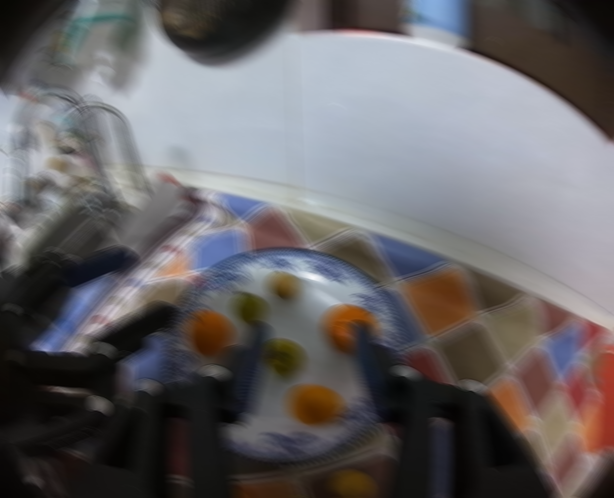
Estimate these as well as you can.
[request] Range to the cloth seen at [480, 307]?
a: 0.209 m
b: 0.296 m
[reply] a
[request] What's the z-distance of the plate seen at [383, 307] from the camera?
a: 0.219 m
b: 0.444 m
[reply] a
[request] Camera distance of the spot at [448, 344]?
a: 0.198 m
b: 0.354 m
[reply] a
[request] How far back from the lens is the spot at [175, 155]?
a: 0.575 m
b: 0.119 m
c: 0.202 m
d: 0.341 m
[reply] d
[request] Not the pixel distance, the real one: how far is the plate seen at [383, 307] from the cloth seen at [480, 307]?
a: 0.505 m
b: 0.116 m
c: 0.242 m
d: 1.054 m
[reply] b
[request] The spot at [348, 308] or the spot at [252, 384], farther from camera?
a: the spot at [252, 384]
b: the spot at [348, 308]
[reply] b
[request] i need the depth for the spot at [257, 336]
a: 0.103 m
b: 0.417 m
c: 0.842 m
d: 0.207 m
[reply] a
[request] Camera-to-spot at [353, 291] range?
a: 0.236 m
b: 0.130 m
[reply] a
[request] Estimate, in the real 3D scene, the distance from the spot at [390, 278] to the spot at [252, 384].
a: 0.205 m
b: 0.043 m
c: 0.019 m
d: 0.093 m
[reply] a
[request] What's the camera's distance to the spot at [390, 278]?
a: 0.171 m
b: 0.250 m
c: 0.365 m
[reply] b
